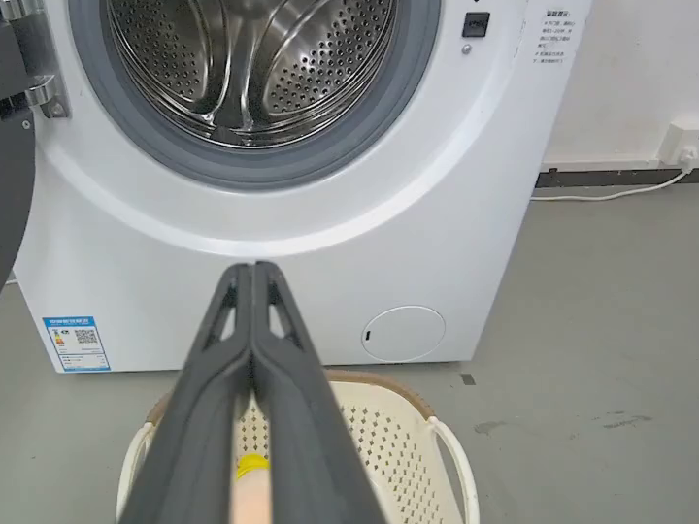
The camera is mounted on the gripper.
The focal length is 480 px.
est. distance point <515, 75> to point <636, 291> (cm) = 63
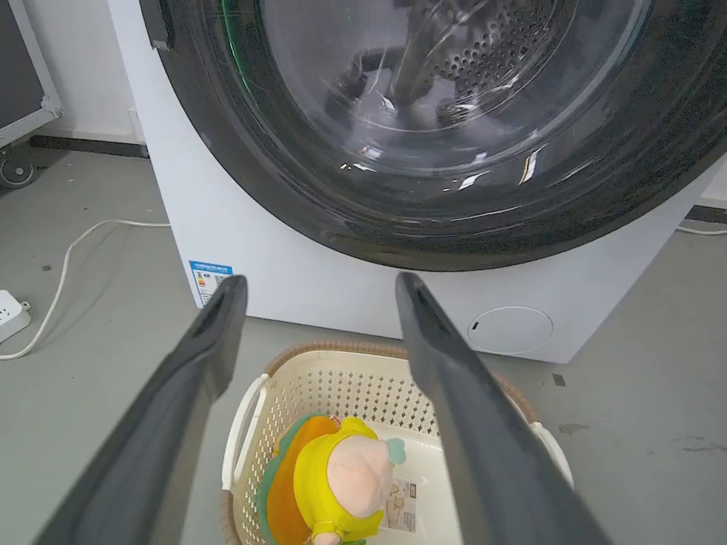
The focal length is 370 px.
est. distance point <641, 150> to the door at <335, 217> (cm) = 28
